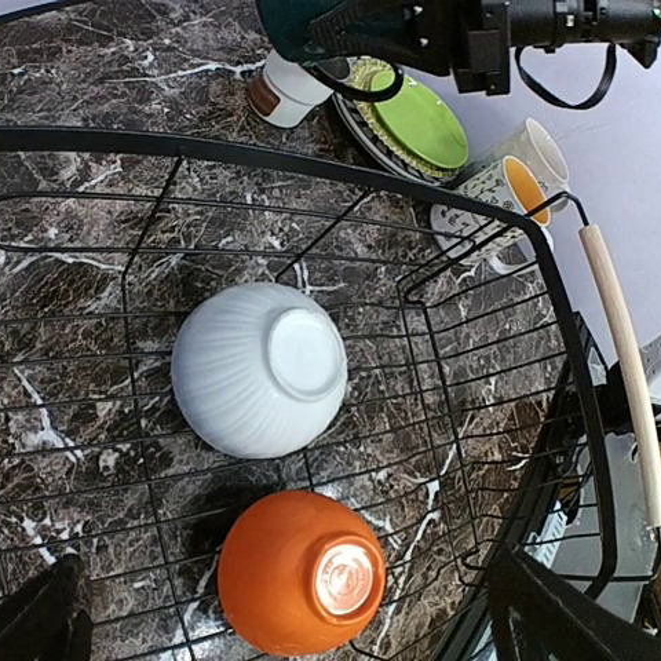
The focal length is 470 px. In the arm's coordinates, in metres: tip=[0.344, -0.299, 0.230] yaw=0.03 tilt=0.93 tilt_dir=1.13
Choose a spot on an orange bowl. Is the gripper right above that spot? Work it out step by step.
Orange bowl: at (302, 572)
Where the gripper would land: (110, 529)
Error right in the picture: about 0.092 m
Error up in the picture: about -0.020 m
Picture right, in the arm's axes = (cos(yaw), sin(yaw)) = (cos(0.03), sin(0.03)) = (1.000, 0.030)
Picture up, in the arm's axes = (-sin(yaw), cos(yaw)) = (-0.030, 1.000)
Move = error right * picture right + error up * picture up = 0.092 * (1.000, 0.030) + (-0.020) * (-0.030, 1.000) = (0.093, -0.017) m
Goal = tip + move = (0.344, -0.299) + (0.093, -0.017) = (0.437, -0.316) m
Length of the move = sqrt(0.093^2 + (-0.017)^2) = 0.095 m
Lined up (within 0.02 m)? 0.095 >= 0.02, so no
